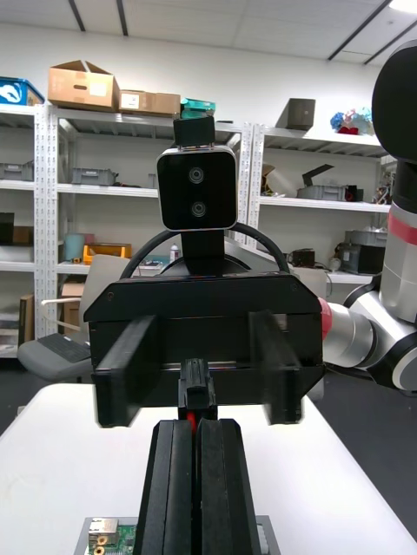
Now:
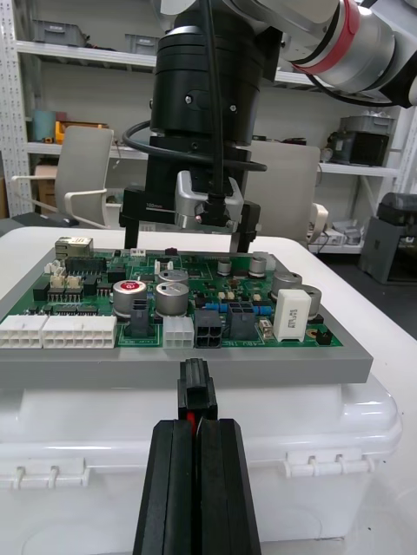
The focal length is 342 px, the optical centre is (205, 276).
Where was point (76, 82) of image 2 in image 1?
[104, 209]
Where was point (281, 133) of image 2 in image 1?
[290, 245]
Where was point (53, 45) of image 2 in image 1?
[87, 185]
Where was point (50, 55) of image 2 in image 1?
[85, 193]
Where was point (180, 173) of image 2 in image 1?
hidden
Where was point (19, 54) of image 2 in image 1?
[58, 193]
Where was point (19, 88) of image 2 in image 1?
[55, 219]
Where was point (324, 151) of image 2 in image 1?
[332, 261]
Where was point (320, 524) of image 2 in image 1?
out of view
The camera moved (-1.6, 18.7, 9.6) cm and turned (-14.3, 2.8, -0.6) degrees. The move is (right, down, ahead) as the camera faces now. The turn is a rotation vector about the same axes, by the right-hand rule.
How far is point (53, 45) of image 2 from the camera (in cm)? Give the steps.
Match in image 1: (87, 185)
Lens distortion: too large to triangulate
Depth ~ 214.0 cm
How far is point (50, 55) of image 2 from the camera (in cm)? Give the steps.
Match in image 1: (85, 193)
Lens distortion: too large to triangulate
Depth ~ 216.0 cm
